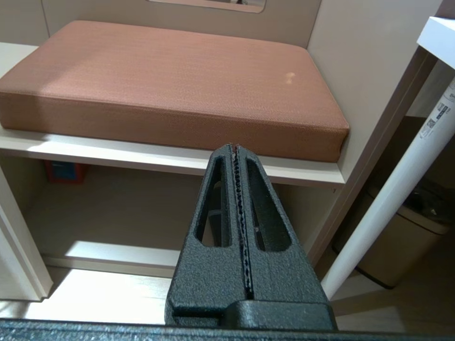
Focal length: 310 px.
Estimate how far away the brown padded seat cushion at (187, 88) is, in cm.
62.1
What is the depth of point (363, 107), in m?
0.54
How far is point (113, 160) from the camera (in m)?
0.58
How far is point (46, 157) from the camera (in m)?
0.58
